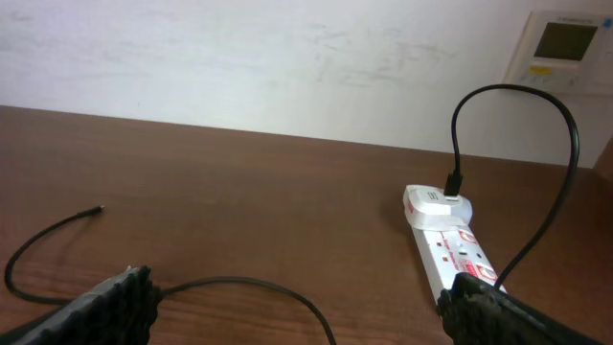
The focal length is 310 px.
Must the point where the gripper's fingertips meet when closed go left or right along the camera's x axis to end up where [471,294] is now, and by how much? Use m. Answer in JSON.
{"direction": "right", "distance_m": 0.045}

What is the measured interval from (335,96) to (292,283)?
383 millimetres

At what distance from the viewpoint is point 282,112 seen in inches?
24.00

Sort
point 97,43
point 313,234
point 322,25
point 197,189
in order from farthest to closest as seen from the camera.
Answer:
point 97,43 > point 322,25 > point 197,189 > point 313,234

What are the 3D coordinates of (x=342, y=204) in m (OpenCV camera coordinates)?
(0.054, 0.046, 0.434)

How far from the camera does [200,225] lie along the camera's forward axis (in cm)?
37.1

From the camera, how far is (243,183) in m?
0.461

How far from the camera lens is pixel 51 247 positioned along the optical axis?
320 mm

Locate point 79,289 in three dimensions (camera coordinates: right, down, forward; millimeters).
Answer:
(-203, 108, 280)

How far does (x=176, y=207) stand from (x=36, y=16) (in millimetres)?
478

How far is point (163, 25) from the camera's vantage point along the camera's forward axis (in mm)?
546

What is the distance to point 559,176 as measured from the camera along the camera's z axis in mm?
574

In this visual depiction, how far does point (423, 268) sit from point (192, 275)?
0.802 ft

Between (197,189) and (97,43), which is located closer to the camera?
(197,189)

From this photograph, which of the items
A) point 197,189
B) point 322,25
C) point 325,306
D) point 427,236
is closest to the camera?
point 325,306

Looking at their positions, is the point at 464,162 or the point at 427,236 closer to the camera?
the point at 427,236

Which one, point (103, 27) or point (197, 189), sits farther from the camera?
point (103, 27)

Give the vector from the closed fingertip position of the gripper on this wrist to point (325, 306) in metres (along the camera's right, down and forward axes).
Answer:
(0.020, 0.090, 0.192)

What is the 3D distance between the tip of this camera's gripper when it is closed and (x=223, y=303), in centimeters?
21.7

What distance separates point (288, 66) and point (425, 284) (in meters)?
0.423

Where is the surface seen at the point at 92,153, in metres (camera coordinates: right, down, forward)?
(-0.343, -0.029, 0.500)

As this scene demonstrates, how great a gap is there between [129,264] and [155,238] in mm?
40

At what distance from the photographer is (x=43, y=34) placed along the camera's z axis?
567 millimetres

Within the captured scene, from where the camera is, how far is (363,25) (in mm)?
526

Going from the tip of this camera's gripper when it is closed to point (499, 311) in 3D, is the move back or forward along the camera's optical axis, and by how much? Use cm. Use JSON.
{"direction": "back", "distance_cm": 2.4}

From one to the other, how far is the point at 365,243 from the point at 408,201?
0.072 meters

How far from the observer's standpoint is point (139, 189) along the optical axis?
0.424 metres
